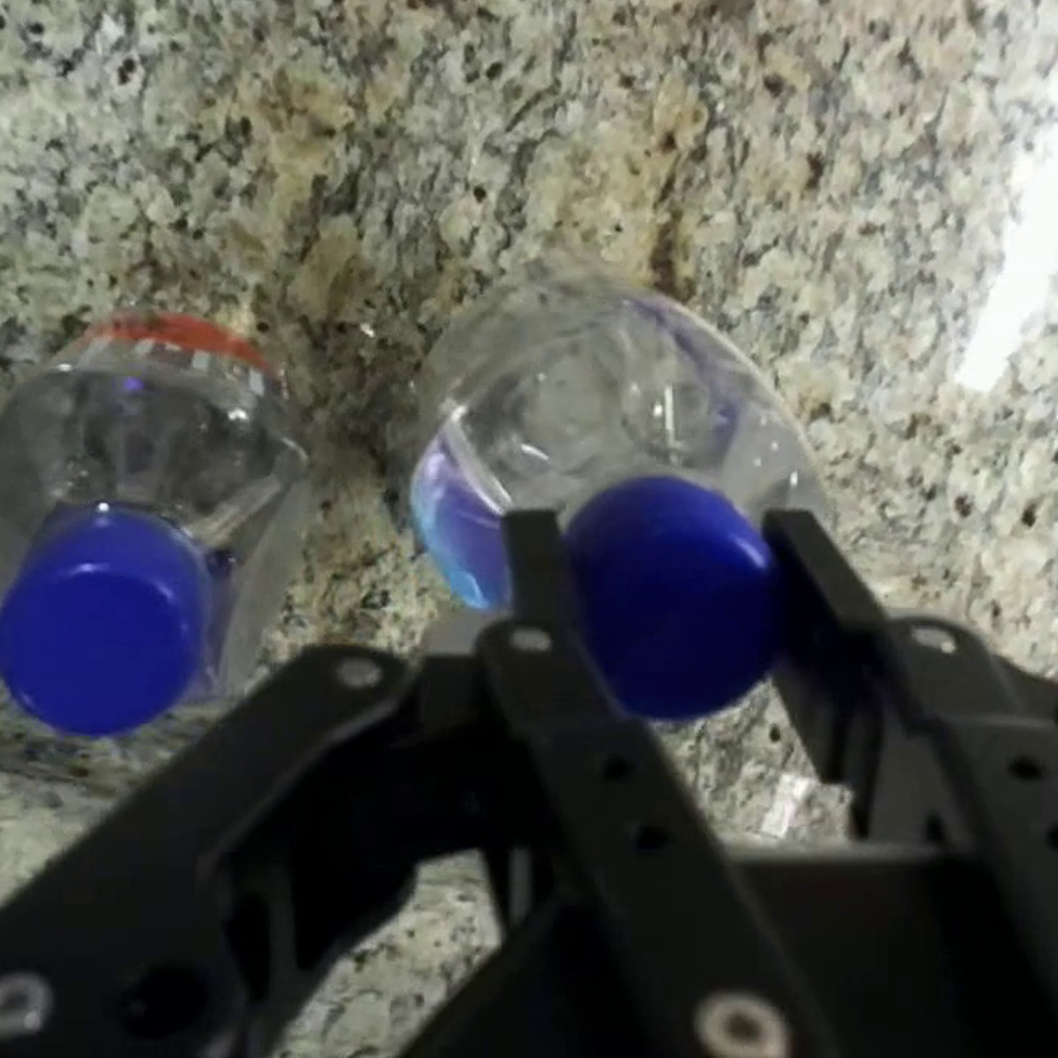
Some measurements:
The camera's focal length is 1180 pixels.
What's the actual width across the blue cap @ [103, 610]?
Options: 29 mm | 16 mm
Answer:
29 mm
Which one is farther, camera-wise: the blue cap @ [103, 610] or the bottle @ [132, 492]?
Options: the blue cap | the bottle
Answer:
the bottle
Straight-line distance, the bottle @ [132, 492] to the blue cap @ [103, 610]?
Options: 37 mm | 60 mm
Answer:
37 mm
